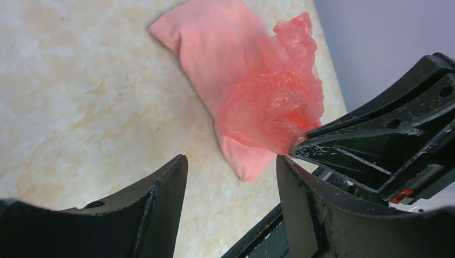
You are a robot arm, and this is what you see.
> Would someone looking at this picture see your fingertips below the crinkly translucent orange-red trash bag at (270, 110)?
Yes.
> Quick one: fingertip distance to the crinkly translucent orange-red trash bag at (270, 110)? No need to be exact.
3 inches.
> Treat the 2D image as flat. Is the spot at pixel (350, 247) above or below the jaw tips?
Below.
